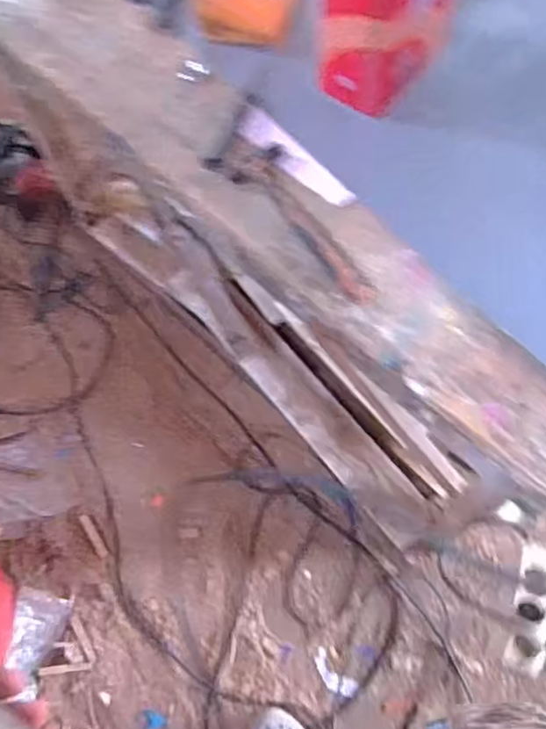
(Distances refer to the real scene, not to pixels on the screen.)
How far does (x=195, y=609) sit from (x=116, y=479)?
345mm

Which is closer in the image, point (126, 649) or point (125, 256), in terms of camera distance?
point (126, 649)

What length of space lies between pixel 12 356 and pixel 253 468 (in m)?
0.687

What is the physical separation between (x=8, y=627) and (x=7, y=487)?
333mm

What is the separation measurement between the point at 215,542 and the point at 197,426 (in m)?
0.270

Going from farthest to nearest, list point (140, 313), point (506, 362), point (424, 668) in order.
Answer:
point (140, 313)
point (424, 668)
point (506, 362)

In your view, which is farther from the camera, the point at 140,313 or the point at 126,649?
the point at 140,313

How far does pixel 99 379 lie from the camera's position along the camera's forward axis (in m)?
1.659

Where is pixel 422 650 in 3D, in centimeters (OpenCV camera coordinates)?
(31.1, 59.4, 142.1)

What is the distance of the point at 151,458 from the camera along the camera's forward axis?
5.176ft

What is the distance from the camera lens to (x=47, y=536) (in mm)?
1505

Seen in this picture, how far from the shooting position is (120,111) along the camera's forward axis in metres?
0.914

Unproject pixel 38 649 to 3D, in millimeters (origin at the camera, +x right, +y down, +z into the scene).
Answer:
(-482, 584, 1382)

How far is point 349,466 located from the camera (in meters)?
1.440

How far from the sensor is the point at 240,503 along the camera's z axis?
153.6 centimetres

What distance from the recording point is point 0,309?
1.779m

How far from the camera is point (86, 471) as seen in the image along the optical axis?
157.6 centimetres

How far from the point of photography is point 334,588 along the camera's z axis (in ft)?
4.815

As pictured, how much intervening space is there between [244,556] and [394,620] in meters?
0.345

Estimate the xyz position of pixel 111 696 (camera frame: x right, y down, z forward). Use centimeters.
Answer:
(-33.4, 68.2, 139.2)

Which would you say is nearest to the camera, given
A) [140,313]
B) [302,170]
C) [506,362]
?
[506,362]

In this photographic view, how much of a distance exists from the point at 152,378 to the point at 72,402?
0.673ft
